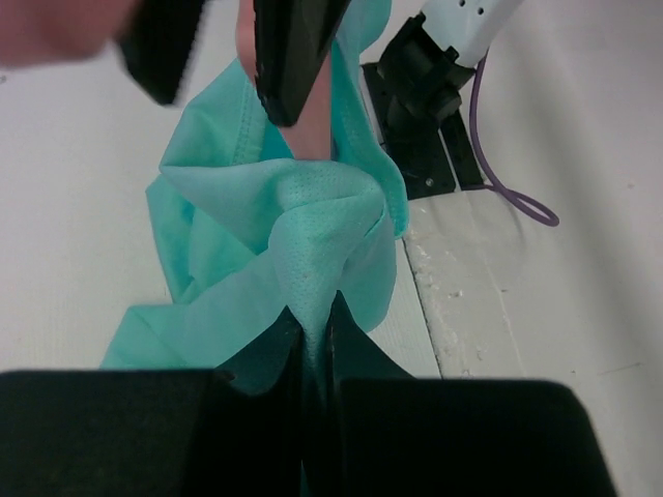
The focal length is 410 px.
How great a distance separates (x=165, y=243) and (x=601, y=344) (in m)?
0.51

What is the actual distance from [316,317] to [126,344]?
371mm

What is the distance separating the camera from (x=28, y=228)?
441mm

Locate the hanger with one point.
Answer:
[312, 124]

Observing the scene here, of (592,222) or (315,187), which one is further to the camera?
(592,222)

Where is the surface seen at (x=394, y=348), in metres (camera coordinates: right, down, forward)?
(0.061, 0.106, 0.442)

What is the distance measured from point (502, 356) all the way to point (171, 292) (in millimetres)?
370

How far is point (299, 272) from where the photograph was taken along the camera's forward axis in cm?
11.5

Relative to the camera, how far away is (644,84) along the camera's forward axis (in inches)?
23.22

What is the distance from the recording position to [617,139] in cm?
55.6

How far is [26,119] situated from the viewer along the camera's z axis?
0.48 m

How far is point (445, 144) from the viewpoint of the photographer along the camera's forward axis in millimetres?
516

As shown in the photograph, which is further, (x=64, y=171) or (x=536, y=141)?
(x=536, y=141)

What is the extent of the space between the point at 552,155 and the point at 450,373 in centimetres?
32.3

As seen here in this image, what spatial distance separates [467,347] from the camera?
1.471 ft

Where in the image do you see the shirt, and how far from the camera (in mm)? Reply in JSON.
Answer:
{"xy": [312, 238], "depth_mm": 116}

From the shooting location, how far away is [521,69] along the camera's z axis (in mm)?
572

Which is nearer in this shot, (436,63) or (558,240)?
(436,63)

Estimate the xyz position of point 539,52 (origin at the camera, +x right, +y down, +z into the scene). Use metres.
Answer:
(0.294, -0.292, 0.585)
